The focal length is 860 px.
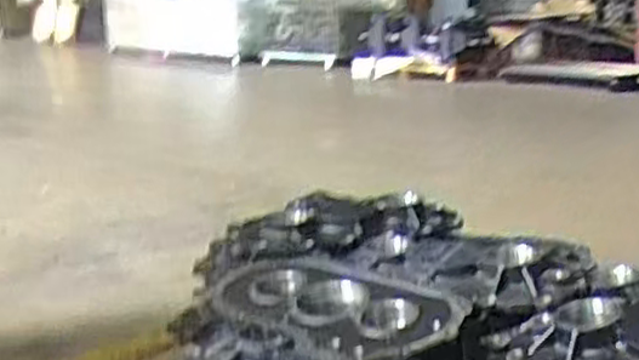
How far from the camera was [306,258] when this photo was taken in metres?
1.385

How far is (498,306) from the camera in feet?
3.951

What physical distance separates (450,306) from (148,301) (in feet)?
3.553

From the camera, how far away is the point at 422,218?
150.9cm

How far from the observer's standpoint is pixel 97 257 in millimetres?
2271

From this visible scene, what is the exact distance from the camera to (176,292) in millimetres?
2135

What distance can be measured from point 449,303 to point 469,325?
0.159ft

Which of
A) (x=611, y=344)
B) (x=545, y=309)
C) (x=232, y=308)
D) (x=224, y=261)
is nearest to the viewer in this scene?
(x=611, y=344)

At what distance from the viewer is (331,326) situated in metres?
1.195

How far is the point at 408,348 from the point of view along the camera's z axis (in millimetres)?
1108

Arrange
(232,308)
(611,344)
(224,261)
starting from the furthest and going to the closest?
(224,261) > (232,308) > (611,344)

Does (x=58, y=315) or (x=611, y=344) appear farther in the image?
(x=58, y=315)

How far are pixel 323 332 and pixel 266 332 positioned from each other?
86 millimetres

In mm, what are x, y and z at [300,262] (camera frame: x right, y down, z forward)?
(-30, 131, 1374)

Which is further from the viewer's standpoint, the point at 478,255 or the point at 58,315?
the point at 58,315

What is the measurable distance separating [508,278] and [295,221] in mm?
403

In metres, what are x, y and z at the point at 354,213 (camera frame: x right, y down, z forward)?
(0.062, 0.060, 1.512)

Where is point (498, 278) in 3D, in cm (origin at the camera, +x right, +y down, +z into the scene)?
(26.4, 14.5, 125.2)

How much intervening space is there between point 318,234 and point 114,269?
3.112ft

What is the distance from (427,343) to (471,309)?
11.4 cm

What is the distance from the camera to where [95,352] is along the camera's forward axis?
148.8 cm

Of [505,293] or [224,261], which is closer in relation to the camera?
[505,293]

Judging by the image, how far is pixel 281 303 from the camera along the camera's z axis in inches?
50.27
